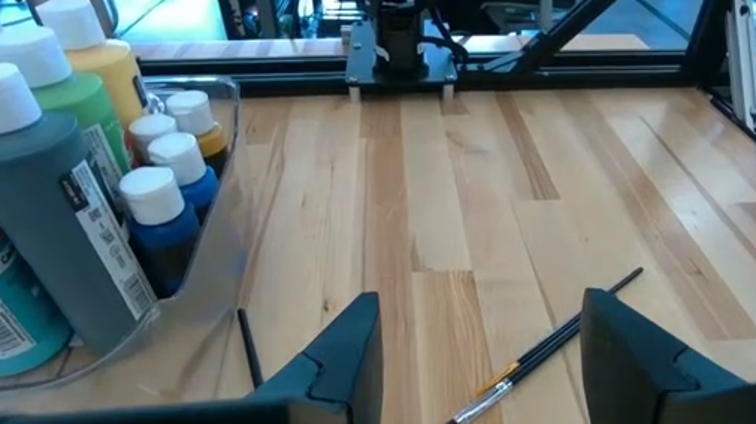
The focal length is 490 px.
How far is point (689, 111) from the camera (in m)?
0.533
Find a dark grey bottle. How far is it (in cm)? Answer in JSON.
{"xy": [20, 157], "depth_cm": 20.4}
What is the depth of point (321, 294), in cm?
32.8
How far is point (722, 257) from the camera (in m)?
0.357
